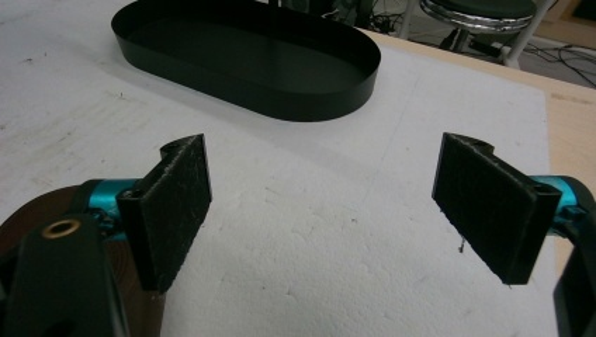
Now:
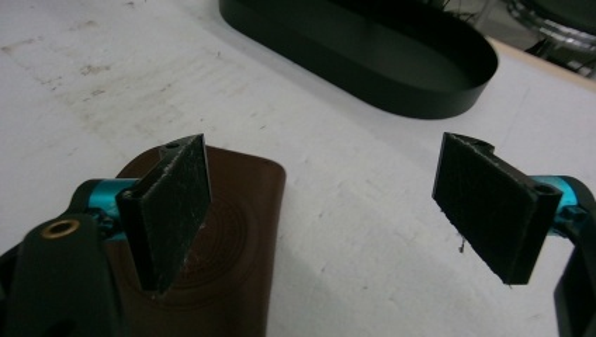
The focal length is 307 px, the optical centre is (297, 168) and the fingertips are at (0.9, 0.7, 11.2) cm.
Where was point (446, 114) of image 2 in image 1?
[341, 112]
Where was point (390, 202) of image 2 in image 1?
[288, 204]
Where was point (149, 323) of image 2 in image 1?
out of view
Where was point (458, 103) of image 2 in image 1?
[352, 100]
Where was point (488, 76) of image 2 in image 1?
[373, 70]
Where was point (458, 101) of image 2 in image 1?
[351, 98]
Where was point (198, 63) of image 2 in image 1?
[100, 107]
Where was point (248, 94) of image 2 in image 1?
[150, 128]
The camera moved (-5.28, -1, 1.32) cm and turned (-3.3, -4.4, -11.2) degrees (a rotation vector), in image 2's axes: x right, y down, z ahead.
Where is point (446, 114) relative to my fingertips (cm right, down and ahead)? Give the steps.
Same point in image 1: (341, 112)
Lens distortion: small
Without the rotation = (341, 112) rotated by (3.3, 4.4, 11.2) degrees = (378, 105)
Disparity in x = 378 - 446 = -68 px
Pixels from centre = 378 - 297 = 81 px
Depth = (focal length × move right - pixels from centre × move ahead) / disparity = (307 × (-5.28) - 81 × 1.32) / (-68) = (-1620.96 - 106.92) / (-68) = -1727.88 / (-68) = 25.4 cm
Right of the camera = (x - centre x) × depth / focal length = (446 - 297) × 25.4 / 307 = 12.3 cm
Down from the camera = (y - centre y) × depth / focal length = (114 - 168) × 25.4 / 307 = -4.5 cm
Offset = (right, down, depth) - fingertips = (12.3, -4.5, 25.4) - (0.9, 0.7, 11.2) = (11.4, -5.2, 14.2) cm
Is that point where the fingertips would close? no
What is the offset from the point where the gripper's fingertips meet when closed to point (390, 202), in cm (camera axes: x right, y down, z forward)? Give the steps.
Same point in image 1: (288, 204)
Lens distortion: small
Without the rotation = (288, 204) rotated by (3.3, 4.4, 11.2) degrees = (306, 186)
Disparity in x = 306 - 390 = -84 px
Pixels from centre = 306 - 297 = 9 px
Depth = (focal length × move right - pixels from centre × move ahead) / disparity = (307 × (-5.28) - 9 × 1.32) / (-84) = (-1620.96 - 11.88) / (-84) = -1632.84 / (-84) = 19.4 cm
Right of the camera = (x - centre x) × depth / focal length = (390 - 297) × 19.4 / 307 = 5.9 cm
Down from the camera = (y - centre y) × depth / focal length = (202 - 168) × 19.4 / 307 = 2.1 cm
Offset = (right, down, depth) - fingertips = (5.9, 2.1, 19.4) - (0.9, 0.7, 11.2) = (5.0, 1.4, 8.2) cm
Is that point where the fingertips would close? no
